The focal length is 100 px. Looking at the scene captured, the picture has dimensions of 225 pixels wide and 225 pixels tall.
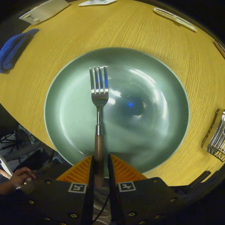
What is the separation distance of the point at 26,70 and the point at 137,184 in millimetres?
319

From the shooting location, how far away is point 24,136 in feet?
2.990

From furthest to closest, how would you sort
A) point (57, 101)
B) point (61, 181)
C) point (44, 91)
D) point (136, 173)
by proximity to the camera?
point (44, 91) → point (57, 101) → point (136, 173) → point (61, 181)

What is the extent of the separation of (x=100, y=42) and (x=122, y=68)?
0.268 feet

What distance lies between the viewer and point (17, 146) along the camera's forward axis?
2.690 ft

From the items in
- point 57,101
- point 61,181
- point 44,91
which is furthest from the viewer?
point 44,91

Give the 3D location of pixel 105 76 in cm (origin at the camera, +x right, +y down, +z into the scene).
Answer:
(-0.9, -6.0, 14.0)

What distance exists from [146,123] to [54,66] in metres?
0.200

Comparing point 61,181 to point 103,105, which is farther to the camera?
point 103,105

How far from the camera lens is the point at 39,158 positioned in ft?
2.541

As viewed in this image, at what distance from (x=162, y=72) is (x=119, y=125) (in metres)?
0.107

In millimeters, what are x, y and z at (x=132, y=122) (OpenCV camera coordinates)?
(29, 17, 143)

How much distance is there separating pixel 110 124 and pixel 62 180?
105 mm

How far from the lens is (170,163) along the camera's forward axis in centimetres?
14.1

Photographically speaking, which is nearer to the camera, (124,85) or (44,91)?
(124,85)

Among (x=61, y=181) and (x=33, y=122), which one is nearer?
(x=61, y=181)

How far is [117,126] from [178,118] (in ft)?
0.297

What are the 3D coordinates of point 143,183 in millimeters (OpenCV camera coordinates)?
(29, 67, 64)

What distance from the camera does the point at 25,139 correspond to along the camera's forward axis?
0.909 metres

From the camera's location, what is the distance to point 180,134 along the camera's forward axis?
11.8 cm

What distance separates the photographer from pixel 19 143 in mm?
860

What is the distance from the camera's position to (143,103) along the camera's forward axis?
0.140 m

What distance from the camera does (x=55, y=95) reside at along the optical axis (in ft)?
0.423
